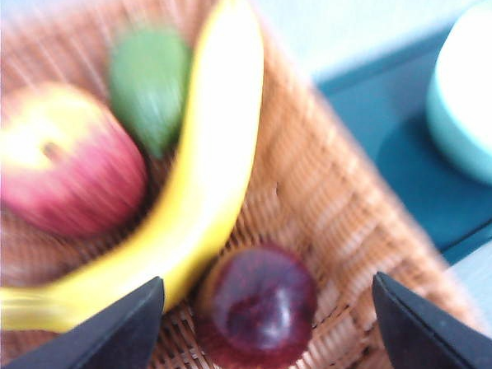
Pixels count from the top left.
Can you tell me the distance from the gripper's fingers to the dark maroon plum seen at column 255, row 305? In centimeters, please.
Roughly 4.3 centimetres
If we only count the gripper's forward direction, how far is the basket seen at column 319, row 202 from the fingertips? In centimeters, please.
Roughly 9.9 centimetres
pointing at the green fruit seen at column 151, row 58: required horizontal and vertical move
In centimeters, please.
7.0 centimetres left / 6.9 centimetres up
In this picture, how far from the camera is the yellow banana seen at column 187, row 226? In centimeters, please.
Roughly 19.2 centimetres
Does the ray from the fingers go within 5 centimetres of the red apple seen at column 74, row 171?
No
Left or right of the claw is the yellow banana seen at column 187, row 226?
Left
What is the projected distance from the fingertips to the red apple seen at column 74, row 171 along the approach direction? In centimeters, please.
Roughly 6.4 centimetres
